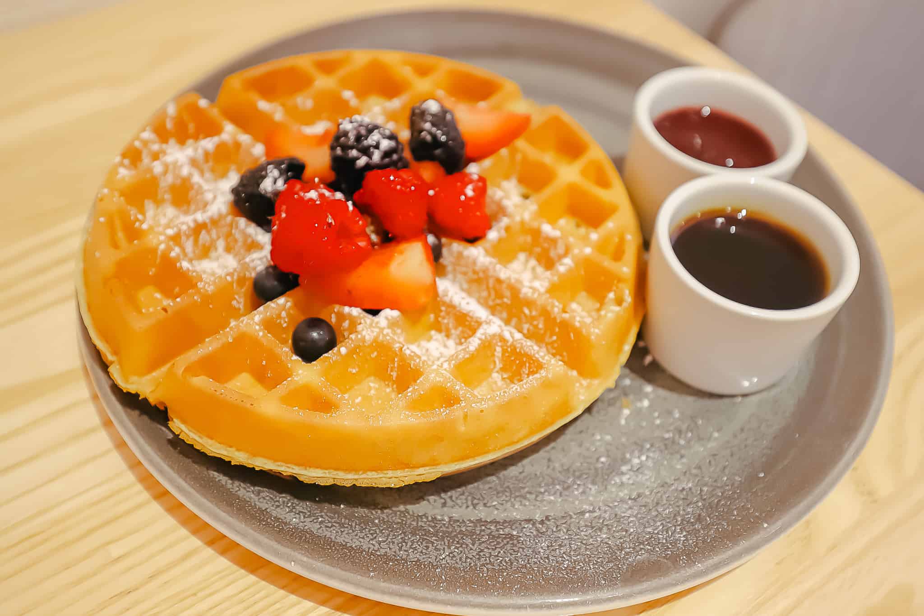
From this photo, how wide is the golden brown waffle at x=392, y=360? I need it in mm. Roughly is fine. Write numbers in words. Answer: one hundred seventy-five millimetres
What is the true length of the sliced strawberry at x=382, y=279, not its size in pixels? I need it in mm. Roughly is fine. Write numbers in words. Answer: thirty-eight millimetres
how long the dark syrup at x=750, y=260 in real life
I need it in mm. Roughly is fine. Write numbers in words. Answer: fifty-three millimetres
Depth of the dark syrup at x=750, y=260 from the viewer? I need it in mm. Roughly is fine. Write numbers in words. Answer: three hundred fourteen millimetres
depth from camera for the sliced strawberry at x=382, y=279
I need it in mm. Roughly is fine. Write numbers in words. Answer: two hundred ninety millimetres
